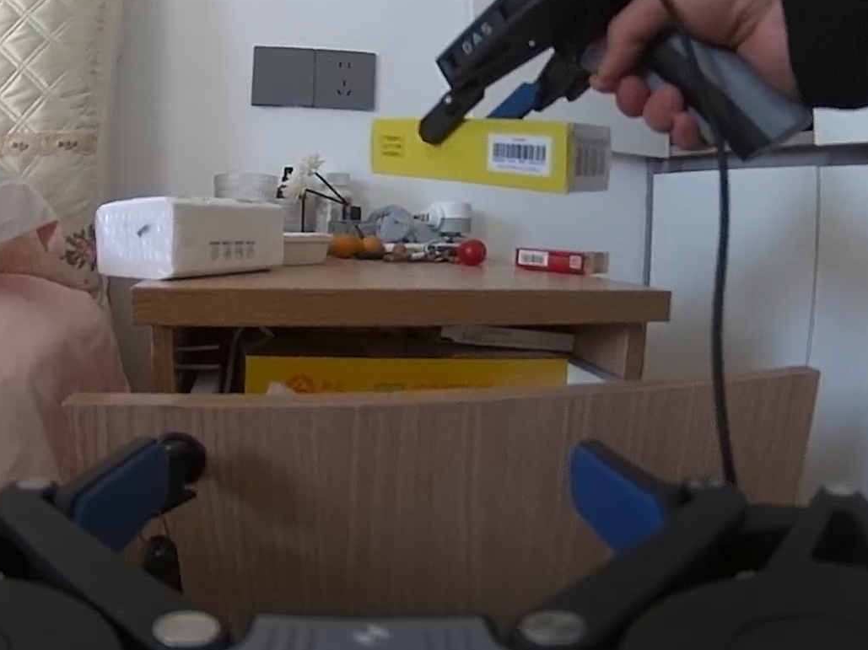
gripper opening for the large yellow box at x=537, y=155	3.9 centimetres.
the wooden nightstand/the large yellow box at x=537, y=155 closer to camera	The large yellow box.
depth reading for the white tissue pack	42.7 centimetres.
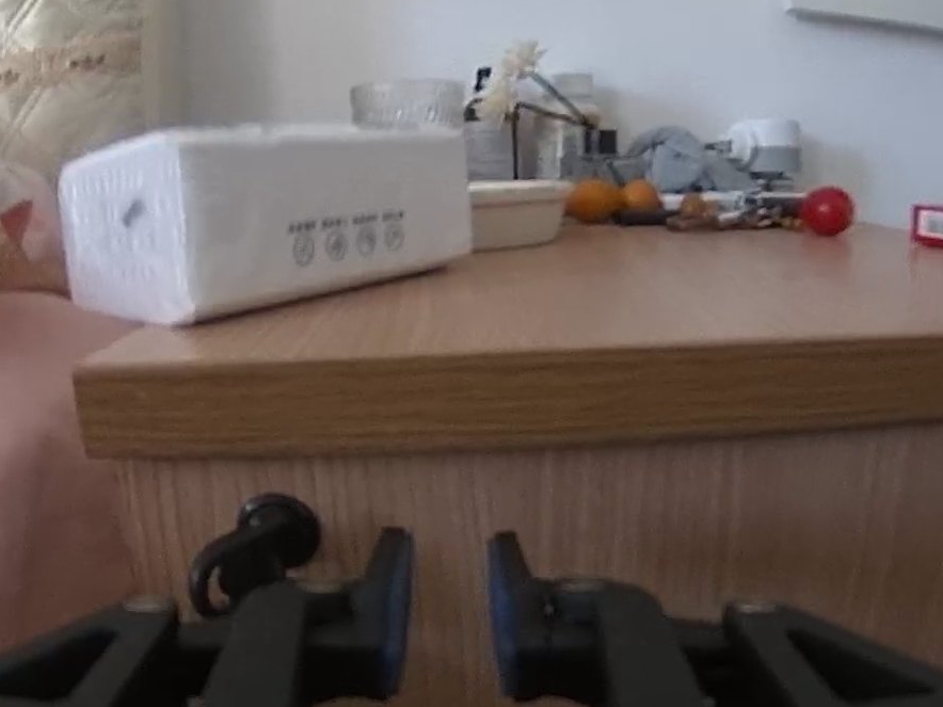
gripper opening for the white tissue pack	5.5 centimetres.
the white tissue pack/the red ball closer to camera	The white tissue pack.
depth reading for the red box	36.0 centimetres.
